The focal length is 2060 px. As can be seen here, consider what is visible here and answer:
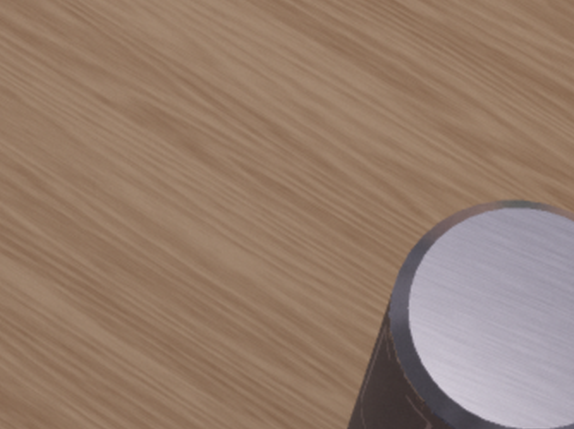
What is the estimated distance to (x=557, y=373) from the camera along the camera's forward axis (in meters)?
0.501

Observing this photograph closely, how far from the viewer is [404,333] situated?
50.4 cm

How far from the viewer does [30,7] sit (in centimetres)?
66.9

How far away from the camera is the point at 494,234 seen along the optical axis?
51.5 centimetres

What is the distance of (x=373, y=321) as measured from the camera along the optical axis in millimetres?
634

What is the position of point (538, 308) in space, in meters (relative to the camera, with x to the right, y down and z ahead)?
(0.062, 0.023, 0.508)

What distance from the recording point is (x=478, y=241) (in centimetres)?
51.4

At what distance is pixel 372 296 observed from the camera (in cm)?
63.8

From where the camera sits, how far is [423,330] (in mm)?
503
